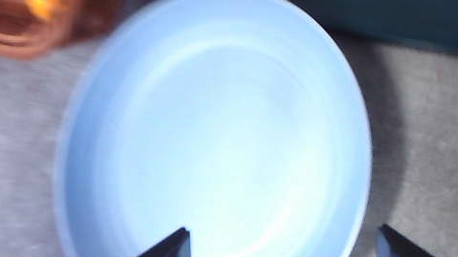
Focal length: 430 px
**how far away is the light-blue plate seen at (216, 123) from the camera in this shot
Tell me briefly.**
Estimated at 259 millimetres.

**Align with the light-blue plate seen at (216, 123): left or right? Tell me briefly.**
The light-blue plate seen at (216, 123)? left.

